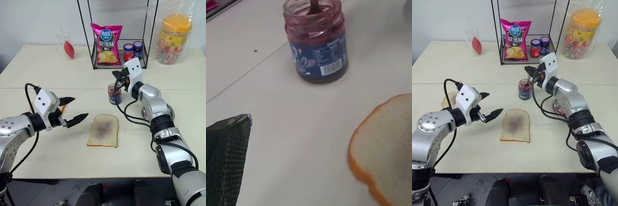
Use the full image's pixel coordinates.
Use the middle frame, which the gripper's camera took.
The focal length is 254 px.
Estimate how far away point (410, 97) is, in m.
0.224
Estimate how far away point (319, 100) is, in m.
0.257
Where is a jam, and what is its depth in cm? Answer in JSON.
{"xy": [316, 35], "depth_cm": 22.3}
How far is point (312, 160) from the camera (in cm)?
21.3
